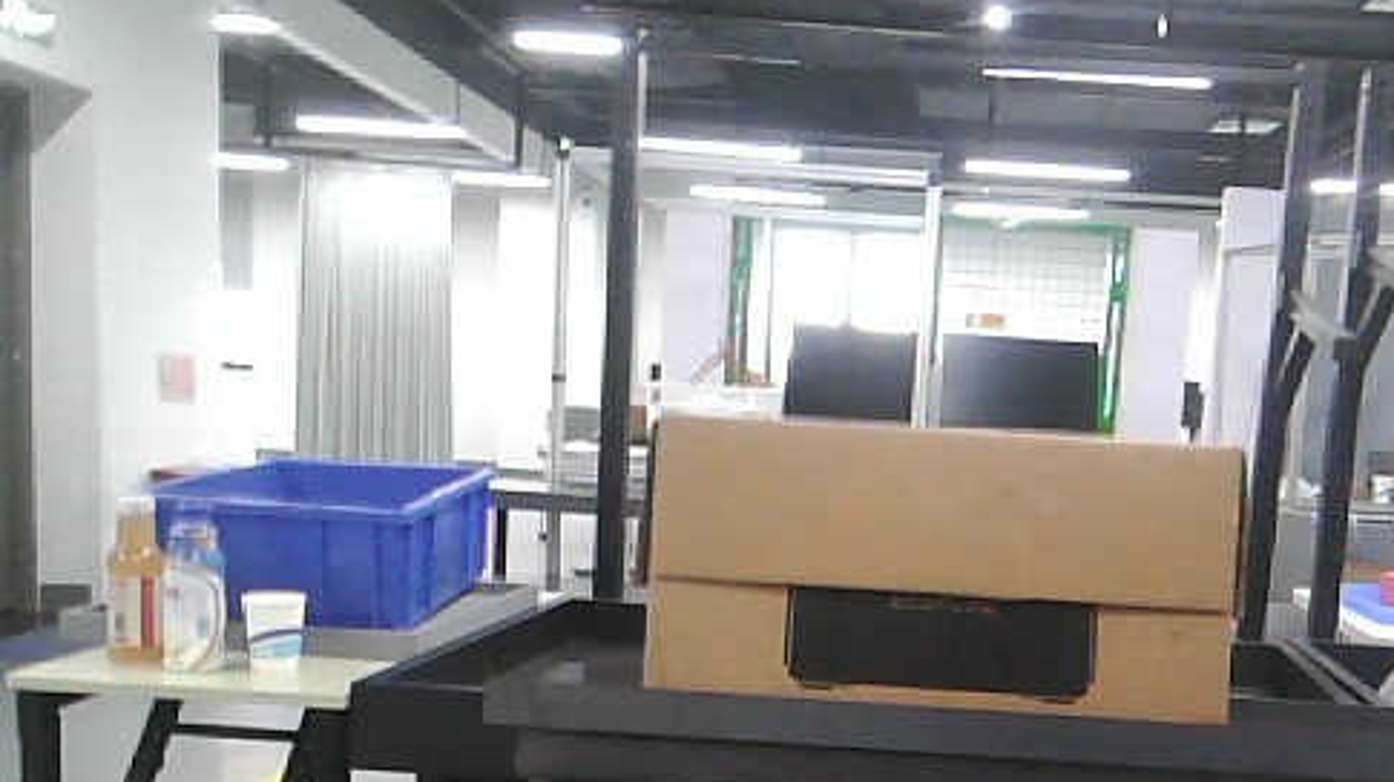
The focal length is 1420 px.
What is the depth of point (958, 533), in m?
1.101
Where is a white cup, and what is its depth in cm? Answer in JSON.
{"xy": [274, 622], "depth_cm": 164.5}
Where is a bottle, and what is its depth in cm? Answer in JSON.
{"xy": [136, 587], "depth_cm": 164.6}
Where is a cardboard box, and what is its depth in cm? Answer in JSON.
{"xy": [944, 562], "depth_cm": 110.5}
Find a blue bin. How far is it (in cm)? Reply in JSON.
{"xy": [323, 539], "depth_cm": 172.4}
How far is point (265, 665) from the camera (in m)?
1.641
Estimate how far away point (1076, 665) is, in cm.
113.0
